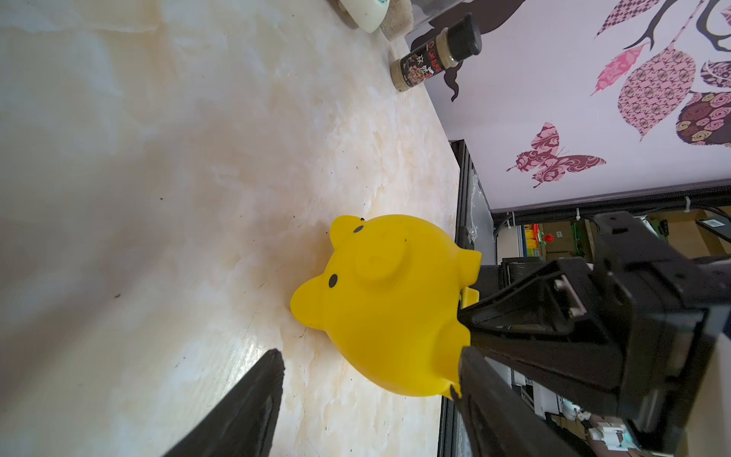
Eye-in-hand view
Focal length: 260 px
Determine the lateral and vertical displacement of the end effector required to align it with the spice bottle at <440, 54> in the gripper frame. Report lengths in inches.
It's 3.4 in right and 4.5 in up in the gripper's frame.
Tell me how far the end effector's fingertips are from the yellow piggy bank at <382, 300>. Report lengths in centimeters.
4.7 cm in a straight line.
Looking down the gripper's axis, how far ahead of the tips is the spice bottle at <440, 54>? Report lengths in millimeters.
293 mm or so.
